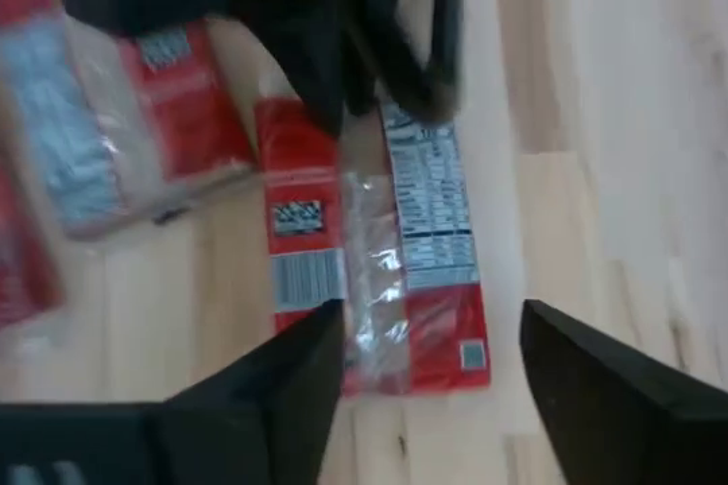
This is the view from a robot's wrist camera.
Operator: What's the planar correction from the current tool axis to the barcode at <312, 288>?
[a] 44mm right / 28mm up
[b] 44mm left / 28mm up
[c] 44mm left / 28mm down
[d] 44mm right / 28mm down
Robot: c
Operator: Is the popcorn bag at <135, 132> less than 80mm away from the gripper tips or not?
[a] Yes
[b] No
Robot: b
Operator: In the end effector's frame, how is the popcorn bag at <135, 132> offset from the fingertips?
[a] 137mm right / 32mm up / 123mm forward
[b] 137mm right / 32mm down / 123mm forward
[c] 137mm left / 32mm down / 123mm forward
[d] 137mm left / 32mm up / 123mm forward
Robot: d
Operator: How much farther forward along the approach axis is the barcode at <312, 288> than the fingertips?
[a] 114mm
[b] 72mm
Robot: b
